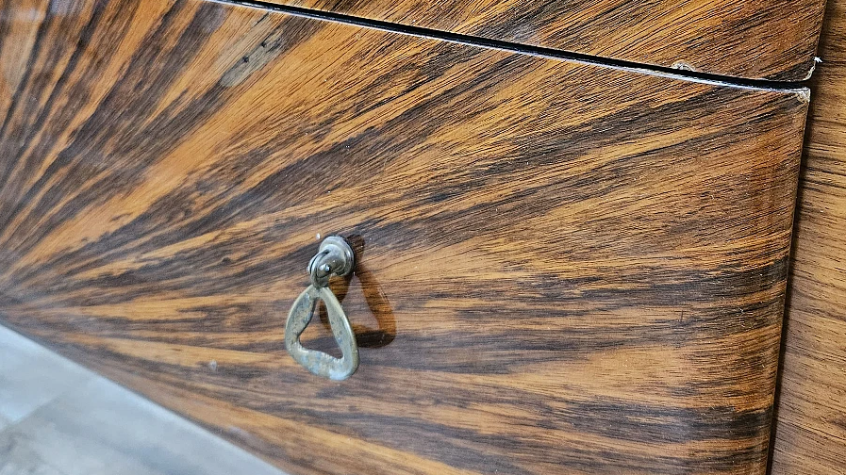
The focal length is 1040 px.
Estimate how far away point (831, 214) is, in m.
0.322
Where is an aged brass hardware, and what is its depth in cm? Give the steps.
Position in the image: (337, 317)
Opposite edges: (321, 377), (328, 237)
Apparent size = sqrt((328 - 321)**2 + (377 - 237)**2) = 140 px
Physical size ~ 5.2 cm
Distance = focal length * physical size / apparent size = 1040 * 5.2 / 140 = 38.6 cm
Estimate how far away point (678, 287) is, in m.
0.331
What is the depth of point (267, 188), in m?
0.408
